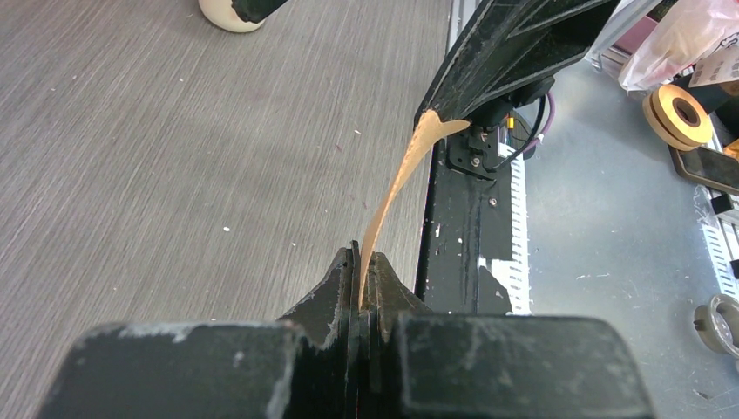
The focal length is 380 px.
Relative to the camera, is the point at <701, 182> farther off than the point at <526, 259>?
[a] No
[b] Yes
Answer: b
Camera distance of the point at <194, 54>?
[a] 22.6 cm
[b] 12.5 cm
[c] 40.9 cm
[d] 6.9 cm
Answer: c
Checking: how far is the point at <674, 133> from my camera right now?
[a] 30.6 cm
[b] 127.2 cm
[c] 15.0 cm
[d] 62.4 cm
Answer: d
